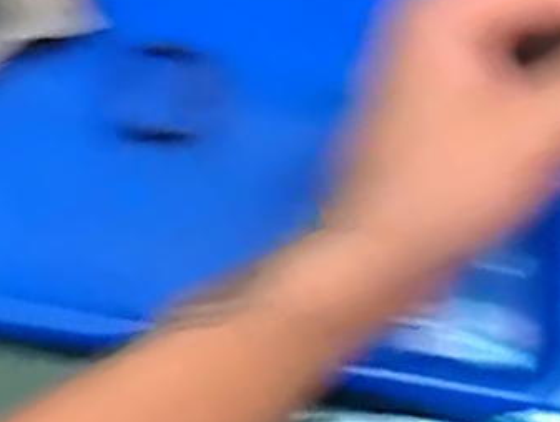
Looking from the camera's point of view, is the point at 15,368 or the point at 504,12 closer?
the point at 504,12

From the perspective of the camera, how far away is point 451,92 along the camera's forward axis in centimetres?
34.1

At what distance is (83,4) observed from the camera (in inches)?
18.32

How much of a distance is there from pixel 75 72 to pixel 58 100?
0.014 metres

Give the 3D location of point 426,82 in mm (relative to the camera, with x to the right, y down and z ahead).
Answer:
(45, -40, 341)

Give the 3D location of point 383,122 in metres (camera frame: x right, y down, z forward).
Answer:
(0.031, -0.027, 0.338)

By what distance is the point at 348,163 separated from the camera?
0.334 m

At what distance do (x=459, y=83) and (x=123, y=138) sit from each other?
0.164m

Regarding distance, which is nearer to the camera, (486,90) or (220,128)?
(486,90)

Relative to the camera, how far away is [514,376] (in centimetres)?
43.5

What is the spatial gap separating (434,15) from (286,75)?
14.2 cm

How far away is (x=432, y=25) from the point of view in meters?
0.344

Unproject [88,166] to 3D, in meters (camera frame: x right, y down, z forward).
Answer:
(-0.079, -0.018, 0.451)

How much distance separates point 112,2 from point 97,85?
4.1 cm

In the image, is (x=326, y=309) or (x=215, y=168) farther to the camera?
(x=215, y=168)

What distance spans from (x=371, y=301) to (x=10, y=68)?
203mm

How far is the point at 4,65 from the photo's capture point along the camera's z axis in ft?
1.482

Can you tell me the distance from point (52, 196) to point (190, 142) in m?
0.061

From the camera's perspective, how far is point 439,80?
1.118ft

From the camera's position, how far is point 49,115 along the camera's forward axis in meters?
0.453

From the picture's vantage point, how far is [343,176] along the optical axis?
33.4 cm
